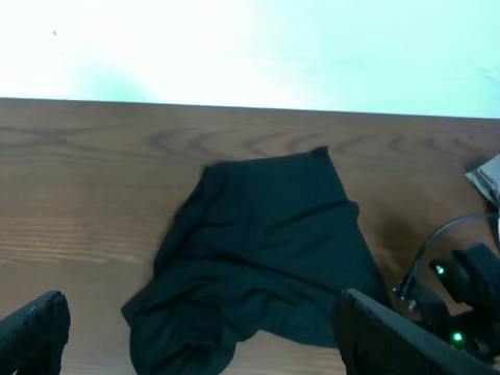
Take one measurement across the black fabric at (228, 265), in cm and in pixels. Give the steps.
True size ≈ 39.7 cm
Endpoints: (148, 284), (360, 235)
Size in pixels = √((360 − 148)² + (284 − 235)²) = 218 px
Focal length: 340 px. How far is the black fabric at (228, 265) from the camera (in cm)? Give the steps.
Distance = focal length × true size / size in pixels = 340 × 39.7 / 218 = 61.9 cm
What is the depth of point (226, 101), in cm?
74.9
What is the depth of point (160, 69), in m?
0.663
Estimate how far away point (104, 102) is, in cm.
73.8
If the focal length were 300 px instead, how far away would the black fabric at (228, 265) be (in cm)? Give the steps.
Distance = focal length × true size / size in pixels = 300 × 39.7 / 218 = 54.6 cm
